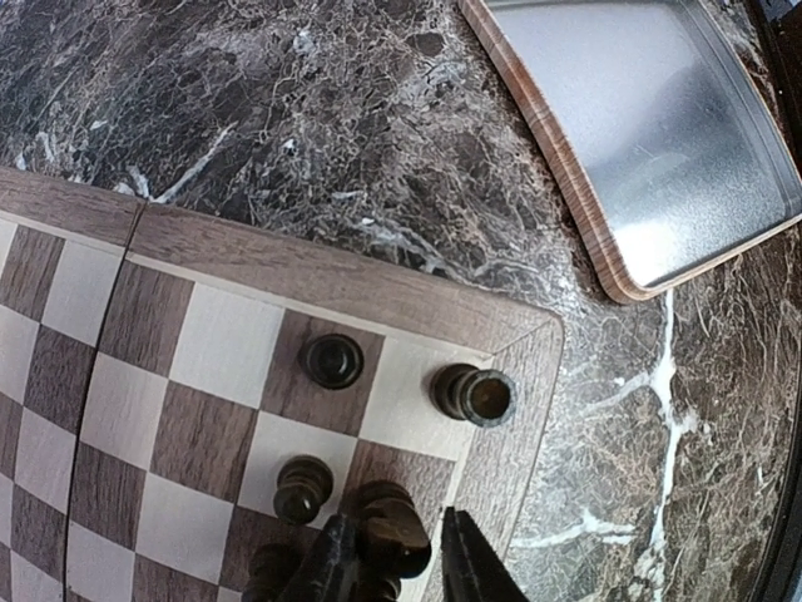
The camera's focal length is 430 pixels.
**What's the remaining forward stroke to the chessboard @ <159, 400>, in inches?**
1.2 inches

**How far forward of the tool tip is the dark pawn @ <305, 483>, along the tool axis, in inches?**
0.3 inches

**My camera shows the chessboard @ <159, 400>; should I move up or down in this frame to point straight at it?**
up

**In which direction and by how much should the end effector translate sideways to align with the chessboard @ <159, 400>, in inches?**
2.8 inches to the left

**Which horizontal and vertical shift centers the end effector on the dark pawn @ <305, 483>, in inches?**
0.9 inches to the left, 0.3 inches up

